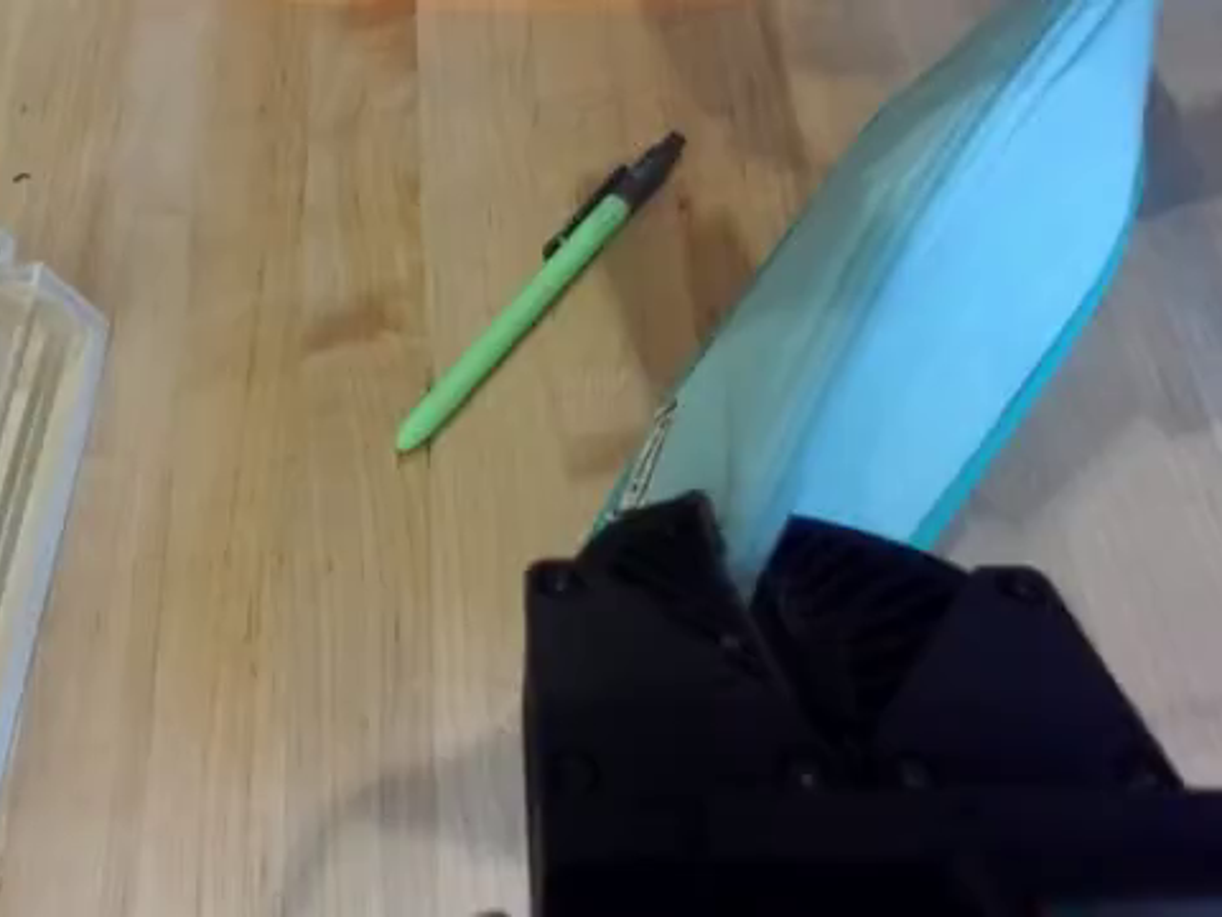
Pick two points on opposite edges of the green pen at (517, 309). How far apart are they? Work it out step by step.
Real size ≈ 14.7 cm
Opposite edges: (397, 442), (678, 132)
Size in pixels = √((678 − 397)² + (442 − 132)²) = 418 px
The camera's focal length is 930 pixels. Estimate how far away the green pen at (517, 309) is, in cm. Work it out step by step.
Distance = focal length × real size ÷ size in pixels = 930 × 14.7 ÷ 418 = 32.7 cm
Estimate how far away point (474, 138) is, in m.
0.352
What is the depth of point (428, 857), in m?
0.260
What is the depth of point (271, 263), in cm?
35.0
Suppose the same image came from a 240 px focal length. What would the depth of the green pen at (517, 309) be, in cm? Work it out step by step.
Distance = focal length × real size ÷ size in pixels = 240 × 14.7 ÷ 418 = 8.4 cm
